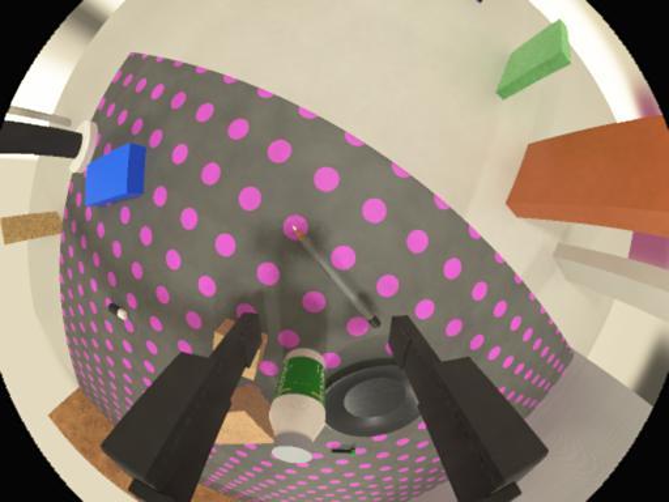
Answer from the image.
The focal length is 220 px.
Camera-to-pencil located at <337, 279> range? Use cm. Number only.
20.2
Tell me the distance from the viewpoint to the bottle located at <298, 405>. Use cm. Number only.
14.2
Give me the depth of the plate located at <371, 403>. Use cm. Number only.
23.7
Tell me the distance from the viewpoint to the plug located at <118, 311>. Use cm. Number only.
20.4
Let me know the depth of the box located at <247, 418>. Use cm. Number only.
18.8
